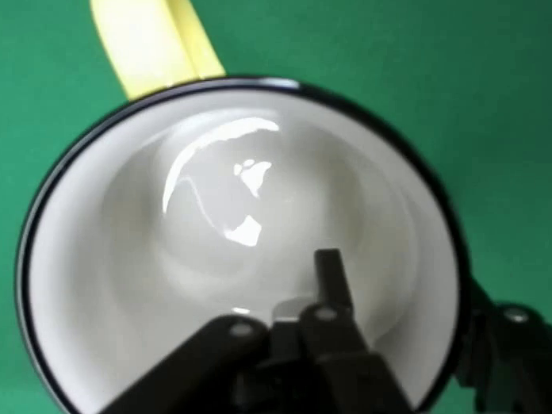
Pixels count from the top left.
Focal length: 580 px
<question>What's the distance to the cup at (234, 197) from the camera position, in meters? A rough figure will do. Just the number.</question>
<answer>0.19</answer>
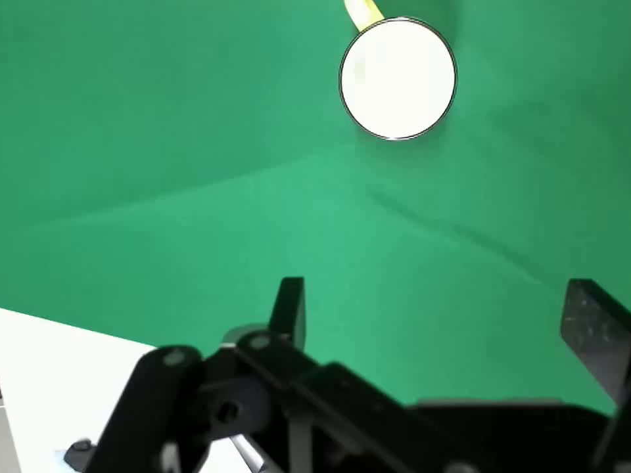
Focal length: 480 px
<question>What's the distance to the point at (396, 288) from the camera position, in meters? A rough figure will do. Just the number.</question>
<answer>0.60</answer>
